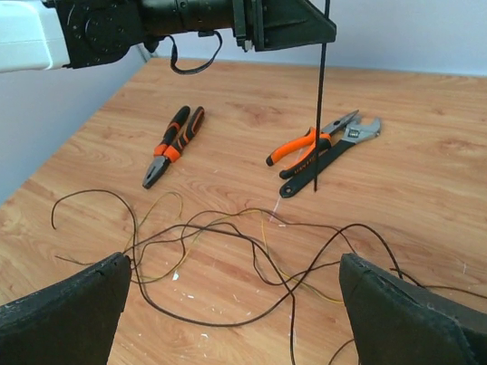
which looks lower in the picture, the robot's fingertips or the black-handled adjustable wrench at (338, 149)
The robot's fingertips
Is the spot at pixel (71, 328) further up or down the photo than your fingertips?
Down
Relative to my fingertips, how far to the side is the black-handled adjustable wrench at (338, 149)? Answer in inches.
Right: 6.2 in
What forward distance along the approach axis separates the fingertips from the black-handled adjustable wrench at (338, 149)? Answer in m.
0.326 m
